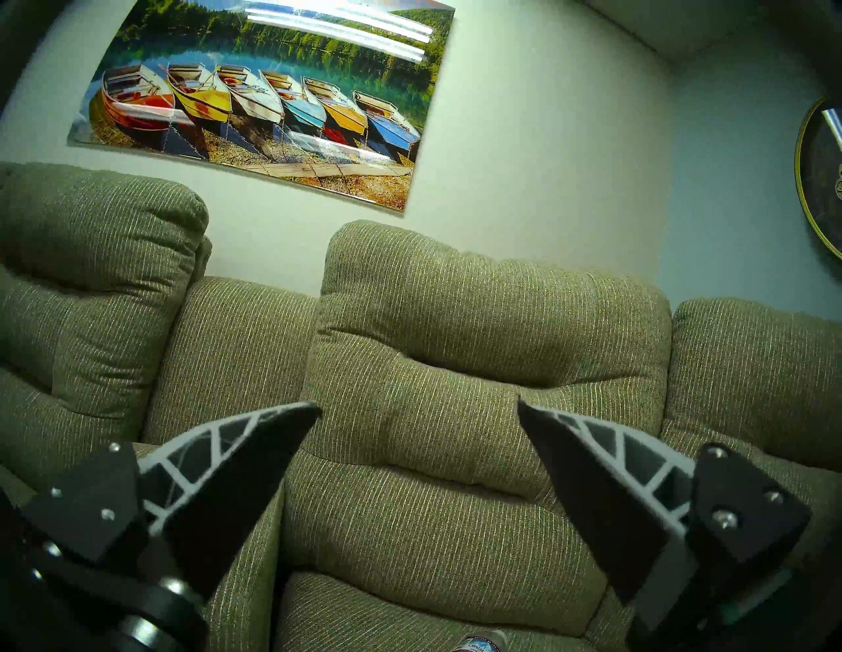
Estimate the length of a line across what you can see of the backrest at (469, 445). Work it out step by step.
Physical span ≈ 63.3 cm
Endpoints: (433, 611), (511, 260)
Apparent span = sqrt((511 - 433)^2 + (611 - 260)^2) = 360 px
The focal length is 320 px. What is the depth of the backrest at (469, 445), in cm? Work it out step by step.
Depth = focal length * physical span / apparent span = 320 * 63.3 / 360 = 56.3 cm
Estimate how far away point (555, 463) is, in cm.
8.8
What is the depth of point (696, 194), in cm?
111.2
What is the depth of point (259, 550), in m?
0.343
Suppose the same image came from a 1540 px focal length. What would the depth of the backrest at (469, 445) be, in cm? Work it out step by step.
Depth = focal length * physical span / apparent span = 1540 * 63.3 / 360 = 270.8 cm
